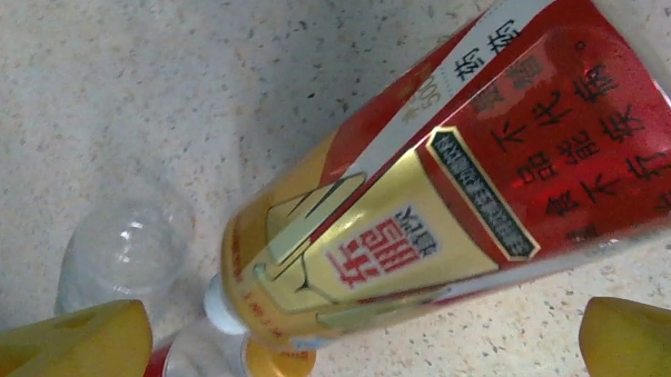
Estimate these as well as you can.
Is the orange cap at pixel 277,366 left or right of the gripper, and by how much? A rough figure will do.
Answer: My estimate is 4 cm to the left.
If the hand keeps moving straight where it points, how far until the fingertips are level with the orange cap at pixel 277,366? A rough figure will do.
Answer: About 6 cm, forward only.
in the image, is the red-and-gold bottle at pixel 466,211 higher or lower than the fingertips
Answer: In the image, the red-and-gold bottle at pixel 466,211 appears higher than the fingertips.
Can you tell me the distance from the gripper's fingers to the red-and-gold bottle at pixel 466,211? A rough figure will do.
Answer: approx 3 cm
